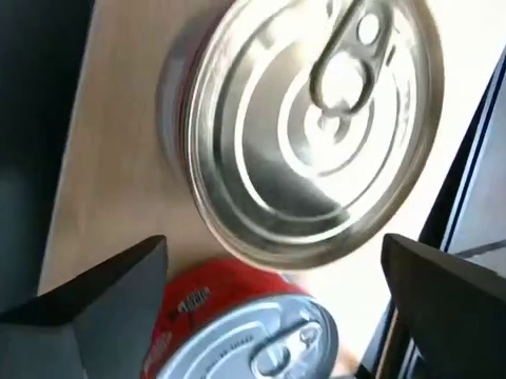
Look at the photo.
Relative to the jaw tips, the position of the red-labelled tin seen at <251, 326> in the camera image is lower.
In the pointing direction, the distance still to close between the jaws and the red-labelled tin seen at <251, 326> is 16 mm.
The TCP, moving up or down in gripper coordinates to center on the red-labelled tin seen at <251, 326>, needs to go 46 mm down.
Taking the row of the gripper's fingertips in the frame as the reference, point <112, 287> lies below it.
